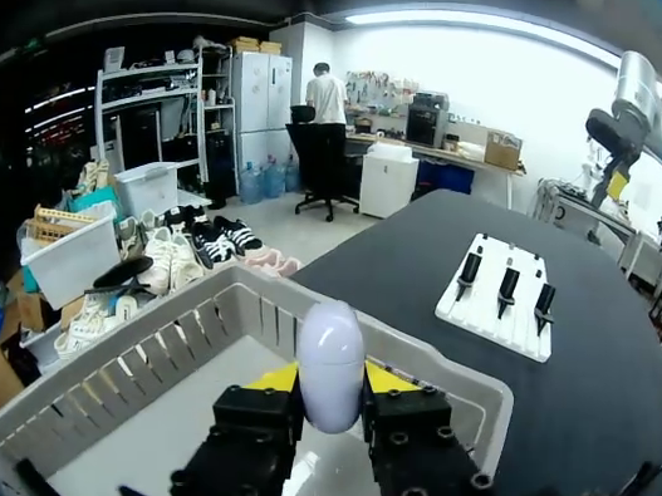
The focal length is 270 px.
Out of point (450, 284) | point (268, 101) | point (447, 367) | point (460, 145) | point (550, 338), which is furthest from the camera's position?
point (268, 101)

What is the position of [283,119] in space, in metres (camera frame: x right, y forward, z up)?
(-0.648, 3.269, 1.746)

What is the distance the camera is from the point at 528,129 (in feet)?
7.09

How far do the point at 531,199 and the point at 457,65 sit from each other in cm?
183.0

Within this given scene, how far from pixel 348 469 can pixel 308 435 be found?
0.04 meters

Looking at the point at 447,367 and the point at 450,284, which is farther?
the point at 450,284

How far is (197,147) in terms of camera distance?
2.60 meters

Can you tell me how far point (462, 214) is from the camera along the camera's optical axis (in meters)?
0.62

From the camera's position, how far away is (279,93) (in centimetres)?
305.0

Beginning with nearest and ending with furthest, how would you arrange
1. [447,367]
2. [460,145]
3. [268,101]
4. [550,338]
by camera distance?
[447,367], [550,338], [460,145], [268,101]

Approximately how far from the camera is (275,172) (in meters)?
3.00

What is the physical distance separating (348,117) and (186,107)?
7.349 ft

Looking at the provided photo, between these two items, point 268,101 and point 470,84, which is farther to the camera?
point 268,101

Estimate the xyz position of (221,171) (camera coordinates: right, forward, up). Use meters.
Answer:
(-1.320, 2.935, 0.942)

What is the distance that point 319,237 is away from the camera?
2.18 metres

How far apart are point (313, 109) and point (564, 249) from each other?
2.06 m

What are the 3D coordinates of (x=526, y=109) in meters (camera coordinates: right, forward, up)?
(2.189, 2.084, 1.618)

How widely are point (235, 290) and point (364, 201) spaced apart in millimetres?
2448

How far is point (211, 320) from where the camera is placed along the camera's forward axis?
21.6cm

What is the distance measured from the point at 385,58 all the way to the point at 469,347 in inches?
152.36

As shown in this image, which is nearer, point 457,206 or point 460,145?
point 457,206

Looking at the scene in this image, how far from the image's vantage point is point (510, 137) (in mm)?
1917

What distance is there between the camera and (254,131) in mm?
2986
